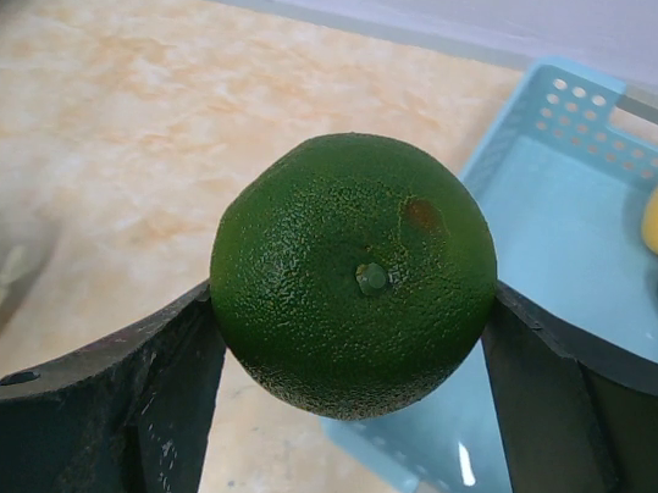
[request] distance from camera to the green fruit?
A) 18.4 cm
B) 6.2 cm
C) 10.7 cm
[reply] C)
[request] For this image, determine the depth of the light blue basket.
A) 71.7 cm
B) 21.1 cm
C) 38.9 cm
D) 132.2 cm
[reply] C)
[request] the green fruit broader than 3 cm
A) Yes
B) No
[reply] A)
